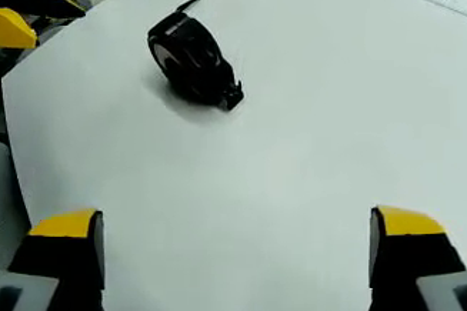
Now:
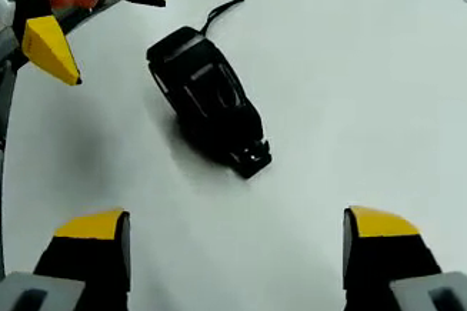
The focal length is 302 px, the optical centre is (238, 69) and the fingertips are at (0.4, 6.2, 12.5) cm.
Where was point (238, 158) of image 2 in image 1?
[222, 96]
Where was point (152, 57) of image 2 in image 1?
[154, 34]
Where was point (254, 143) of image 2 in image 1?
[230, 85]
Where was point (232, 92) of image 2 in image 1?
[214, 50]
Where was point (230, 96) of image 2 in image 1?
[213, 55]
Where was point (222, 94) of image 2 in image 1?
[209, 49]
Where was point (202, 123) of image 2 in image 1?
[196, 73]
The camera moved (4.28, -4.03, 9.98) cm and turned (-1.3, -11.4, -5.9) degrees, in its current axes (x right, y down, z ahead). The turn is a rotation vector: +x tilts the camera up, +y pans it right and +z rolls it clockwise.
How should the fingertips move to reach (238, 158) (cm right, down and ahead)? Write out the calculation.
In image 1: (222, 96)
Lens distortion: small
Without the rotation = (222, 96) rotated by (1.3, 11.4, 5.9) degrees = (280, 91)
Parallax in y = 91 − 158 = -67 px
Pixels from centre = 91 − 69 = 22 px
Depth = (focal length × move down − pixels from centre × move ahead) / parallax = (302 × (-4.03) − 22 × 9.98) / (-67) = (-1217.06 − 219.56) / (-67) = -1436.62 / (-67) = 21.4 cm
Right of the camera ≈ 0.0 cm
Down from the camera ≈ 6.5 cm
Offset = (right, down, depth) − fingertips = (0.0, 6.5, 21.4) − (0.4, 6.2, 12.5) = (-0.4, 0.3, 8.9) cm
If I closed now, would that point be between the fingertips? no
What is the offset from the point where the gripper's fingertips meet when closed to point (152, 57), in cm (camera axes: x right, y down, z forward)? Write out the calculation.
In image 1: (154, 34)
Lens distortion: small
Without the rotation = (154, 34) rotated by (1.3, 11.4, 5.9) degrees = (220, 23)
Parallax in x = 220 − 152 = 68 px
Pixels from centre = 220 − 238 = -18 px
Depth = (focal length × move right − pixels from centre × move ahead) / parallax = (302 × 4.28 − (-18) × 9.98) / 68 = (1292.56 − (-179.64)) / 68 = 1472.2 / 68 = 21.7 cm
Right of the camera ≈ -6.4 cm
Down from the camera ≈ -0.8 cm
Offset = (right, down, depth) − fingertips = (-6.4, -0.8, 21.7) − (0.4, 6.2, 12.5) = (-6.8, -7.0, 9.2) cm
If I closed now, would that point be between the fingertips? no
